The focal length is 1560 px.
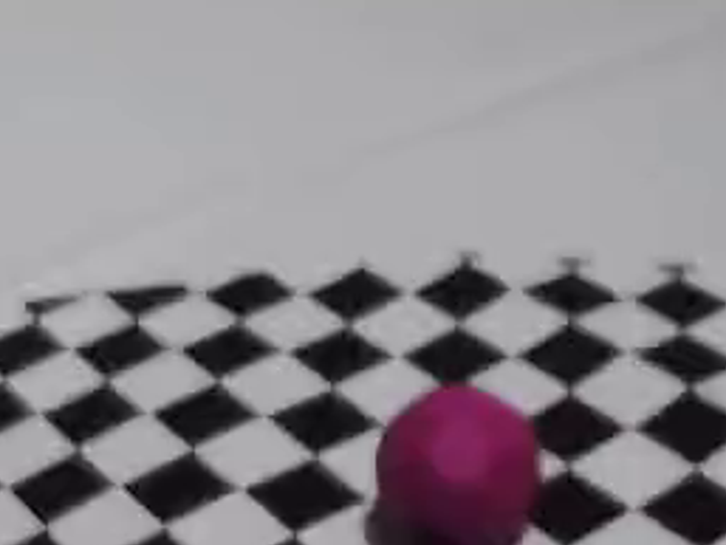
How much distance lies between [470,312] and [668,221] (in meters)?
0.073

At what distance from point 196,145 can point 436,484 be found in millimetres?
220

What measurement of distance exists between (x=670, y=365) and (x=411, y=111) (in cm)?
16.6

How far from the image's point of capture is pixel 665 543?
0.316 m

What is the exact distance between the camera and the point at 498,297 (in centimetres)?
40.5

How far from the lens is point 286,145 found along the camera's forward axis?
491 millimetres

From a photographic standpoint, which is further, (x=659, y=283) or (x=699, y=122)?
(x=699, y=122)

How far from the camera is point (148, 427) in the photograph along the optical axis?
1.186 ft

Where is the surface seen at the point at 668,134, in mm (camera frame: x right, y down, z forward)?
(96, -45, 485)

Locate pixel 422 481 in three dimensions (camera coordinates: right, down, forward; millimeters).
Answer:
(12, 41, 302)

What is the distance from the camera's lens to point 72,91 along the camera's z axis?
538 millimetres

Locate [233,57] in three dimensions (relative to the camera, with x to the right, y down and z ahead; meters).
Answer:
(-0.048, -0.078, 0.555)

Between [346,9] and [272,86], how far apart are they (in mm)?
74

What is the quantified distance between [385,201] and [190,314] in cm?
7.8

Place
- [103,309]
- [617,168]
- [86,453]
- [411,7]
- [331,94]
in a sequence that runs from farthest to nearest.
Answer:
[411,7] > [331,94] > [617,168] > [103,309] > [86,453]

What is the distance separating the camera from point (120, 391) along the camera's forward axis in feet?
1.233

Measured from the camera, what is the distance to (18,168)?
1.596ft

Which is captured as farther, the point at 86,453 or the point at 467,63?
the point at 467,63

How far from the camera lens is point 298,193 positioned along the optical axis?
0.461 meters

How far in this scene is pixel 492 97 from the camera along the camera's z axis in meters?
0.514

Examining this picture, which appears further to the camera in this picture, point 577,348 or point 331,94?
point 331,94

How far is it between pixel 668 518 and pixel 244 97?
0.253 m

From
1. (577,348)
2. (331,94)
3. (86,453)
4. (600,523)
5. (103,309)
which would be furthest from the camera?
(331,94)
